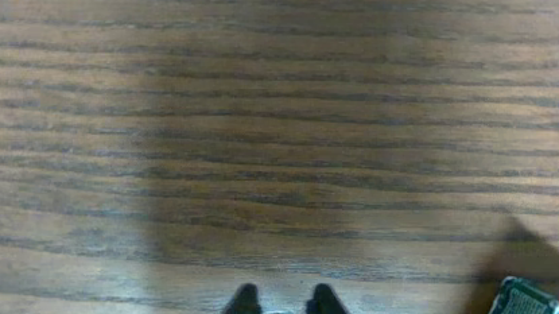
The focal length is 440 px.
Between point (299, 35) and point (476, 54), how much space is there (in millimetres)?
52

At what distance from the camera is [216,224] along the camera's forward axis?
0.405 ft

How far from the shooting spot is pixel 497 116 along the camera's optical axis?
0.127 meters

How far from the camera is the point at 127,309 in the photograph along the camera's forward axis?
12.2cm

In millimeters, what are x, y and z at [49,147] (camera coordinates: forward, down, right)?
(121, -3, -64)

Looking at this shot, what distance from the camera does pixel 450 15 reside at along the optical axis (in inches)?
4.96

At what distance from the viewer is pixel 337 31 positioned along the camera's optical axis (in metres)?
0.124

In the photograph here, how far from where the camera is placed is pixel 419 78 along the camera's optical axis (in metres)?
0.126

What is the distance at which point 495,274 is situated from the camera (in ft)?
0.420

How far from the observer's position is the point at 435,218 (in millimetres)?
127

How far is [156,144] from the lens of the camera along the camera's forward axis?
12.2 centimetres

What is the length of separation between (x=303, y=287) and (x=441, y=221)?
1.74 inches

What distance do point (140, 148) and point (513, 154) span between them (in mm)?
108

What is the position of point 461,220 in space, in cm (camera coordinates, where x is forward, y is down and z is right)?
(12.7, 1.8, 5.3)

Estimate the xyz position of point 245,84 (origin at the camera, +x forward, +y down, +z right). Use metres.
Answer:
(0.123, -0.020, -0.009)

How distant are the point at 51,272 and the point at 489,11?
145 mm

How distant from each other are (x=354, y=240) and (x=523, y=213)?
5.1 centimetres
